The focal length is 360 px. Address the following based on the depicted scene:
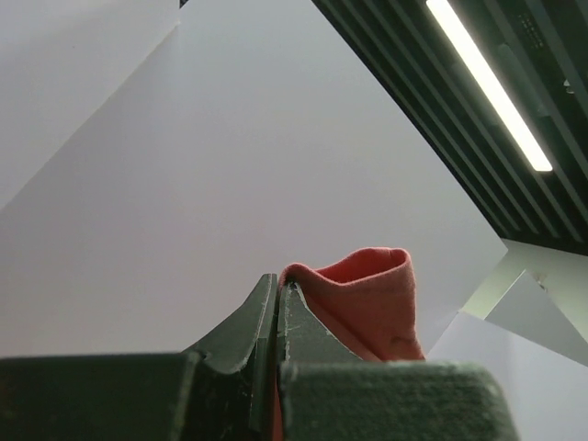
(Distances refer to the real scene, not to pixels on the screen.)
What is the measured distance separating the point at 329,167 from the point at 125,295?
1.932ft

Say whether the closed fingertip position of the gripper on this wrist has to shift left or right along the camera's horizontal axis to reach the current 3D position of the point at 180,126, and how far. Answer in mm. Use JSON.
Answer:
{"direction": "left", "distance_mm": 264}

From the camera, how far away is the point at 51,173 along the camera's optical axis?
74.1 centimetres

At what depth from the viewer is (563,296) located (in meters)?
2.799

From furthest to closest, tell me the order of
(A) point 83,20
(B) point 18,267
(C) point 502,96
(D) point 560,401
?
1. (C) point 502,96
2. (B) point 18,267
3. (D) point 560,401
4. (A) point 83,20

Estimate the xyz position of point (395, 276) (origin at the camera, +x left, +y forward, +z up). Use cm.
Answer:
(-3.9, 14.6, -2.1)

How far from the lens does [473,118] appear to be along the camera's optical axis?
288.9cm

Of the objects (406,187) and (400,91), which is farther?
(400,91)

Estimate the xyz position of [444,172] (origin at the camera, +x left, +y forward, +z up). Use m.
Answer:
(-0.433, 1.070, 0.153)

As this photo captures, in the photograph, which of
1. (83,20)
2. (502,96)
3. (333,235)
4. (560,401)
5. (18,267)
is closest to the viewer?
(83,20)

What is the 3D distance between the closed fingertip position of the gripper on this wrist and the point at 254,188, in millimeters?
755

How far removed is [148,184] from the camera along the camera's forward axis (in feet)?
2.651

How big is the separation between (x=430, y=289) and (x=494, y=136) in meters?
2.336

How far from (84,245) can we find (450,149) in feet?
10.405

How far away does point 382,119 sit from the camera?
97.8 cm

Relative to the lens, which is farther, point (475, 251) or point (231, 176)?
point (475, 251)

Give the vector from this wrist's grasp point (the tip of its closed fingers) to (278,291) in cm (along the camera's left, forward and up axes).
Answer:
(-0.1, -2.5, 0.1)

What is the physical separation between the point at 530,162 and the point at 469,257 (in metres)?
2.101

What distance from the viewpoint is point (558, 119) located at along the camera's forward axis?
2.303 m

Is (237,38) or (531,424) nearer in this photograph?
(531,424)

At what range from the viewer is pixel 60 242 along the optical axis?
76.5 cm

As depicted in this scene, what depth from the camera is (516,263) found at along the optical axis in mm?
3352

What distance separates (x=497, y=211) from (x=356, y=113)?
309.8 cm

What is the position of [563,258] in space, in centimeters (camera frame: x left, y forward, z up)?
(-228.4, 306.6, -30.5)

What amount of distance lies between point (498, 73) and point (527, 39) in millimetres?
309

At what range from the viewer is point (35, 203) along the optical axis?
73.8 centimetres

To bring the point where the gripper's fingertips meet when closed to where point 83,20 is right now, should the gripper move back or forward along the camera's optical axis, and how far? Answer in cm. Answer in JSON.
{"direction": "forward", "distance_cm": 35.3}
